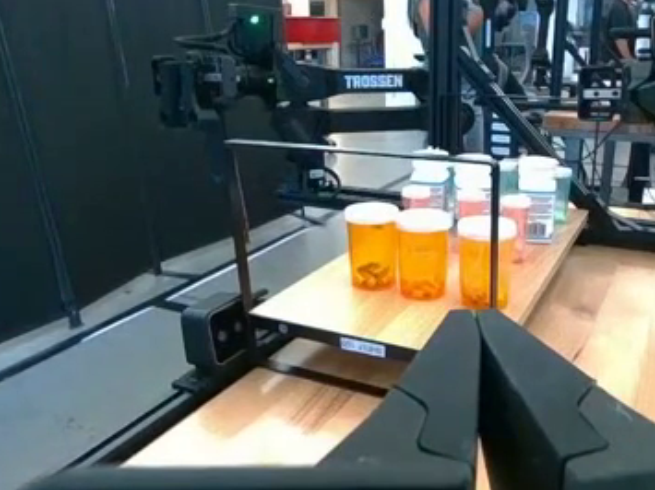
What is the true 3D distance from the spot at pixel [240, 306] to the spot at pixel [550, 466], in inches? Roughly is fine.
17 inches
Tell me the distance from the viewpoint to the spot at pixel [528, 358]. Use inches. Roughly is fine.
3 inches
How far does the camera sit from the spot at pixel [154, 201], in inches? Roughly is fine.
114 inches
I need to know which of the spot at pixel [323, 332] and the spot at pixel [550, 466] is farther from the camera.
The spot at pixel [323, 332]
